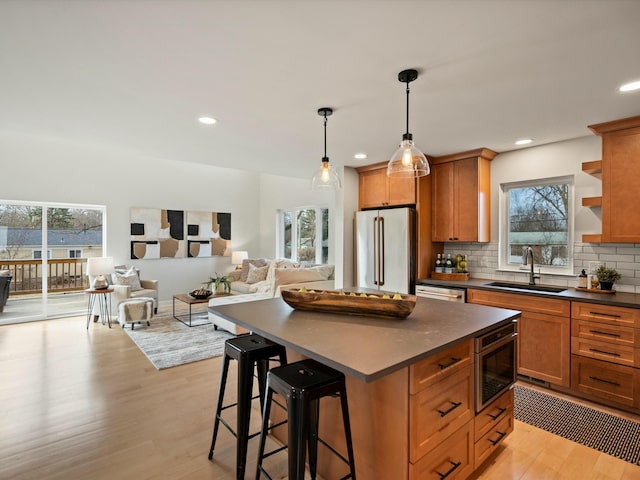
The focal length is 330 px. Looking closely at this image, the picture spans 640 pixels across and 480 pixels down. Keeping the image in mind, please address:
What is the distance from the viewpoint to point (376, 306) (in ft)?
6.51

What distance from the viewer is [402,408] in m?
1.51

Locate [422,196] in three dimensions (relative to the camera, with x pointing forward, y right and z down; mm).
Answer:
(4102, 1255, -533)

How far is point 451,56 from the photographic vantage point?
186 cm

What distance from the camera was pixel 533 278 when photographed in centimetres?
351

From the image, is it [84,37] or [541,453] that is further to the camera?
[541,453]

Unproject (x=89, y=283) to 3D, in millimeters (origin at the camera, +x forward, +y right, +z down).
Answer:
(5840, -4019, 759)

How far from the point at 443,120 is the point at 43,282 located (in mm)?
6535

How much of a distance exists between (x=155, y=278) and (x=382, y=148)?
5330 millimetres

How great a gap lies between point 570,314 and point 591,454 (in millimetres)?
1111

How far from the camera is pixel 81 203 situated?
19.3 feet

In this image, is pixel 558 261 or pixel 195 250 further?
pixel 195 250

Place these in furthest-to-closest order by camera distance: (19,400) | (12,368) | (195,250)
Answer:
(195,250)
(12,368)
(19,400)

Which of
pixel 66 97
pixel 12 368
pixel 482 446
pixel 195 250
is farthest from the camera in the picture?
pixel 195 250

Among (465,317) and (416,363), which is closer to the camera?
(416,363)

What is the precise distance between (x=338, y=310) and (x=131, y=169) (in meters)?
6.00

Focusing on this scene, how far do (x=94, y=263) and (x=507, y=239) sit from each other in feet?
19.9

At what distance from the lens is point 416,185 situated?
13.3ft

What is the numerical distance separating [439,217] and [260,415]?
300 centimetres

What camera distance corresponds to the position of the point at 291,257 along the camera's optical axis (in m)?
7.60

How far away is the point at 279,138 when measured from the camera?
341 centimetres

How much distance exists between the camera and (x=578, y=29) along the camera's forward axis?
5.32 ft

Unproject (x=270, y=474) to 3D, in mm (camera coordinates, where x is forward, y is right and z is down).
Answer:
(2016, -298, 1411)
